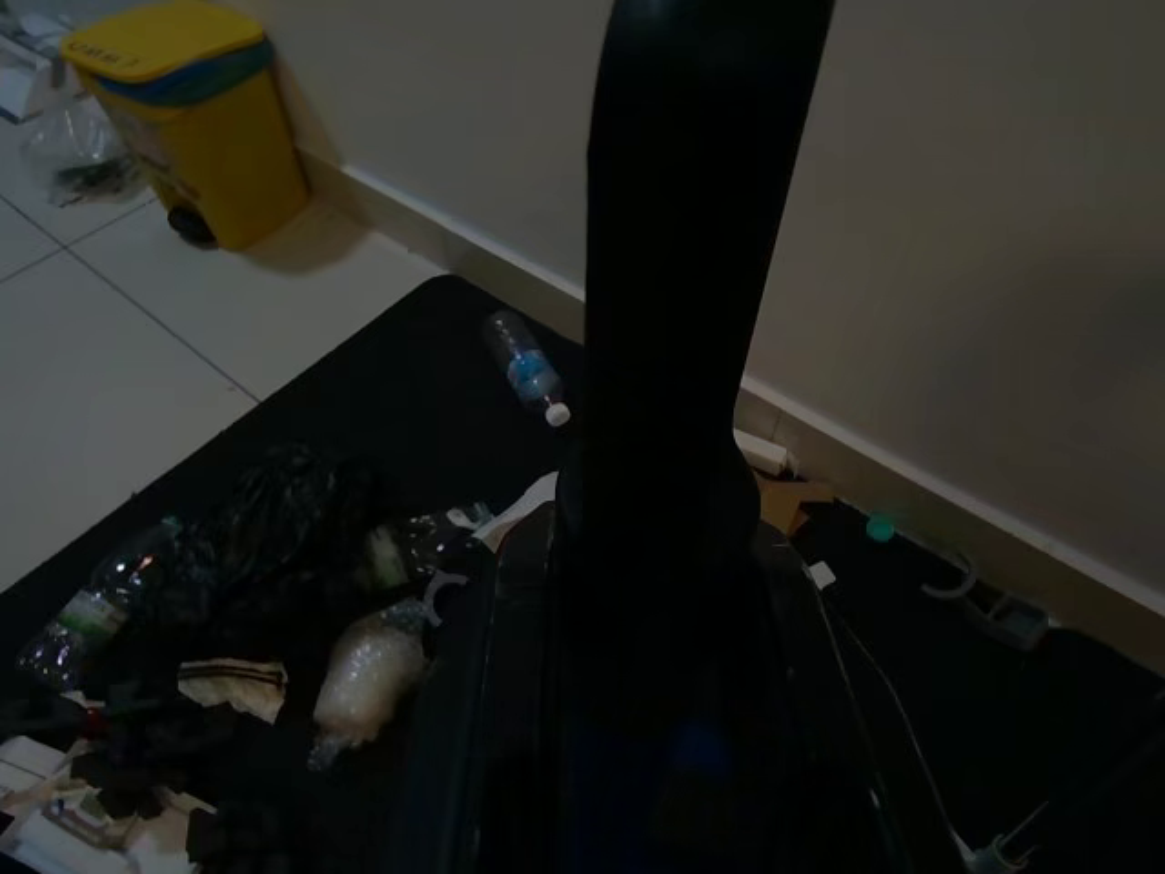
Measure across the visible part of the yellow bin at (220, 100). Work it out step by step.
Real size ~ 23.7 cm
Endpoints: (137, 155), (270, 69)
Size in the image = sqrt((270 - 137)**2 + (155 - 69)**2) = 158 px
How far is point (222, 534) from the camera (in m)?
0.71
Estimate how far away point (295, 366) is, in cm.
100.4
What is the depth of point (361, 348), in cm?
100.9
